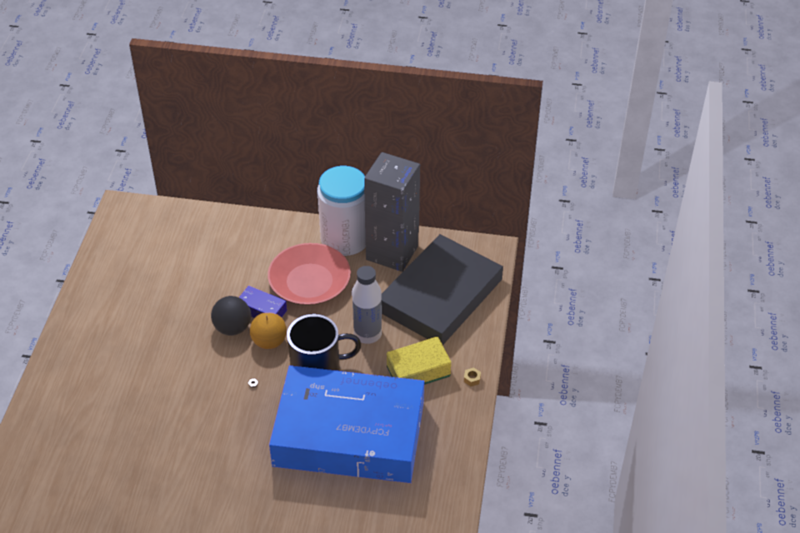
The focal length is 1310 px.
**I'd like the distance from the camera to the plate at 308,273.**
2.29 meters

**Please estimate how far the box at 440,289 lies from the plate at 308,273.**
0.24 meters

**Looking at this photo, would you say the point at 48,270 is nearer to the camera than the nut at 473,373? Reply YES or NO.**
NO

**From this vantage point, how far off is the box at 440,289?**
2.22 meters

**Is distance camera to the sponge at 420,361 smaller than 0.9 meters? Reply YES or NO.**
NO

